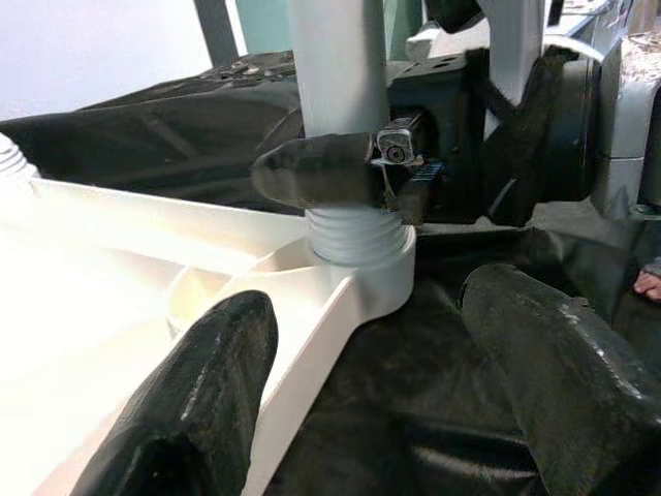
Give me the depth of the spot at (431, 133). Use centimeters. Approx. 14.5cm
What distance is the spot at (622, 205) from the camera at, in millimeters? Approx. 132mm
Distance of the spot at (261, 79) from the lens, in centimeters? Approx. 62.0cm
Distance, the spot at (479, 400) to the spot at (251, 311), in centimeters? Approx. 11.6cm
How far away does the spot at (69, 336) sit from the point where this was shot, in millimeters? Approx. 212mm
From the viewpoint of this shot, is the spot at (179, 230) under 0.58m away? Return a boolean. True
